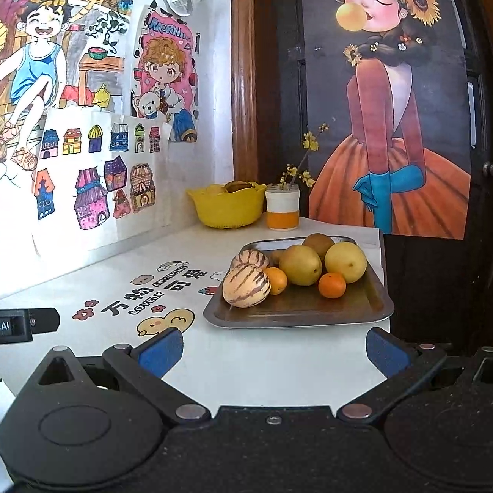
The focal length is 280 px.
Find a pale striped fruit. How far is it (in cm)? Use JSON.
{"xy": [247, 284], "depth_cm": 31.0}
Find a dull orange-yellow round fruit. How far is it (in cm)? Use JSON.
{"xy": [331, 286], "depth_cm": 32.9}
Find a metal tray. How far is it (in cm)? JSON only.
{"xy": [366, 302], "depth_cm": 31.8}
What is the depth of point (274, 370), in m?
0.228
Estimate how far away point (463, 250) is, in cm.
89.0
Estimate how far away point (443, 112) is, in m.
0.749
